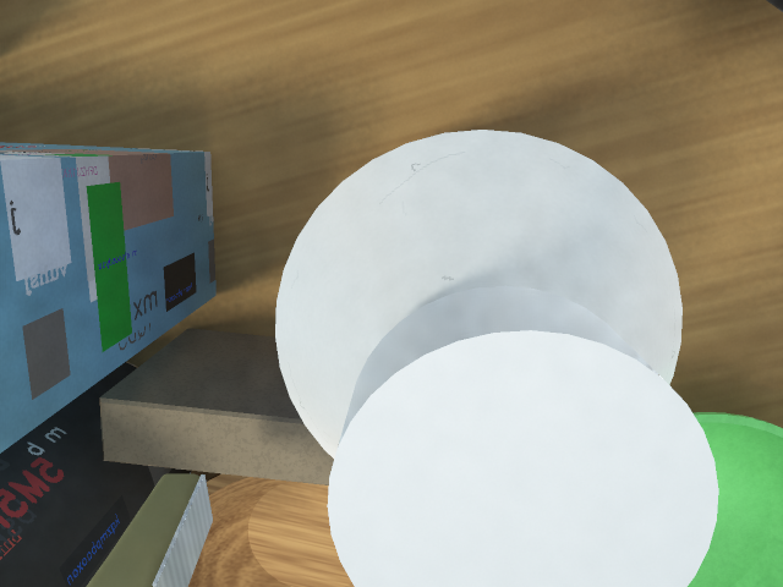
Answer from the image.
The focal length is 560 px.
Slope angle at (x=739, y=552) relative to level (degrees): 0°
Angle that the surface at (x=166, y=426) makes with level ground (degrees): 0°
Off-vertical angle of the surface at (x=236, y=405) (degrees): 0°
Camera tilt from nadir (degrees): 15°
